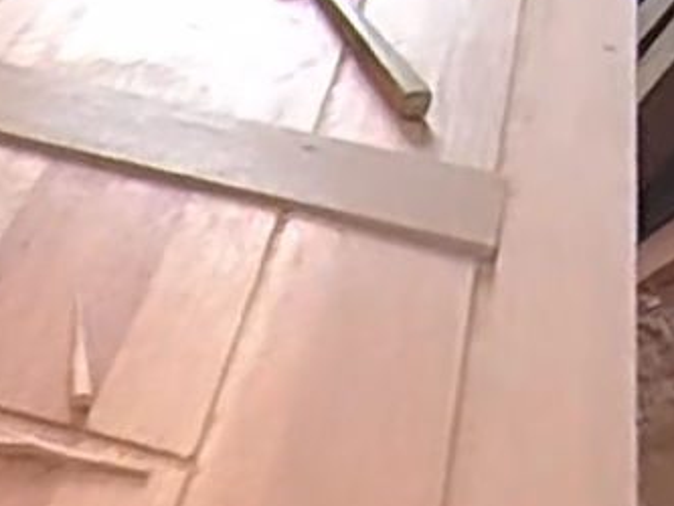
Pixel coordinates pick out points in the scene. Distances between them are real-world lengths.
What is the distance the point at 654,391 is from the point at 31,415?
50.71 inches

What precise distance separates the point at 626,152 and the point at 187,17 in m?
0.42

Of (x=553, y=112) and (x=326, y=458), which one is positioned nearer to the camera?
(x=326, y=458)

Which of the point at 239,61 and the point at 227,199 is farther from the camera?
the point at 239,61

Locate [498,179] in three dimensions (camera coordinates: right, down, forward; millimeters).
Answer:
(133, -62, 1195)

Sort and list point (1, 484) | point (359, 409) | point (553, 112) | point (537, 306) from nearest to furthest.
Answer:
point (1, 484)
point (359, 409)
point (537, 306)
point (553, 112)

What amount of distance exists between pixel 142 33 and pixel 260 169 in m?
0.23

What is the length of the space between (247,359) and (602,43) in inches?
24.27

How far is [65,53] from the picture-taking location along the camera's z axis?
1255mm

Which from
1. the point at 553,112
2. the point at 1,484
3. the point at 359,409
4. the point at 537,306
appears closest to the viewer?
the point at 1,484

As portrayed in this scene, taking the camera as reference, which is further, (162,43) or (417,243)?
(162,43)

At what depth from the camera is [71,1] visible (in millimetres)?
1322

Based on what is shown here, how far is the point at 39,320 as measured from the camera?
96.7 centimetres

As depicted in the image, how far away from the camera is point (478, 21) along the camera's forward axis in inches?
56.81

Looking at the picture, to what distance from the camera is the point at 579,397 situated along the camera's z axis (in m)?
0.96

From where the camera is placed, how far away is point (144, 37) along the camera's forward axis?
4.254ft

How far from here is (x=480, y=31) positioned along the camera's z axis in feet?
4.66

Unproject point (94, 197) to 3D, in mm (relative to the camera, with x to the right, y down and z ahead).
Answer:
(-191, -44, 1092)

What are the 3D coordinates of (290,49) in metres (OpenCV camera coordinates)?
(-0.044, -0.193, 1.331)

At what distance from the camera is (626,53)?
140.3cm

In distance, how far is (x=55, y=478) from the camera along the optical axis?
0.86 meters

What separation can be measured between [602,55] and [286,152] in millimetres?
380

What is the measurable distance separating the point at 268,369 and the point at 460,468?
147mm
